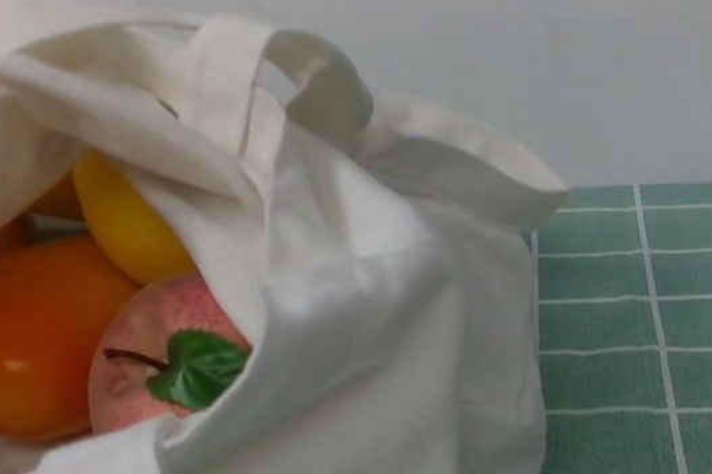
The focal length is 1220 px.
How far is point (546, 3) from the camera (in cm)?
53.0
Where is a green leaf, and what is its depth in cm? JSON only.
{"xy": [206, 359], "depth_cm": 34.2}
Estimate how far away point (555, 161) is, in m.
0.578
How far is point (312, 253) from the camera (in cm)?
27.5
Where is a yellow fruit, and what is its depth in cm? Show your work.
Pixel: (135, 235)
Edges: (78, 166), (168, 278)
Size in the image = √((168 − 78)² + (278 − 166)²) = 144 px
True size ≈ 4.2 cm
Depth = focal length × true size ÷ size in the image = 1220 × 4.2 ÷ 144 = 35.6 cm
